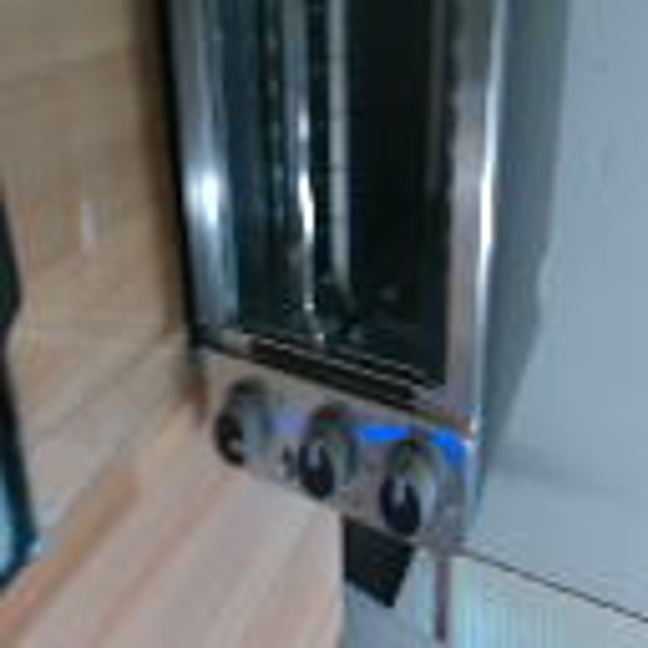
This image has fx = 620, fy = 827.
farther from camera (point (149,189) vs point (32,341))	Point (149,189).
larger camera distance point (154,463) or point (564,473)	Point (564,473).
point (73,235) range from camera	36 centimetres.
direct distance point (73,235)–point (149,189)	6 centimetres.
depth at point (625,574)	118 centimetres.
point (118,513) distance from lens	41 centimetres.
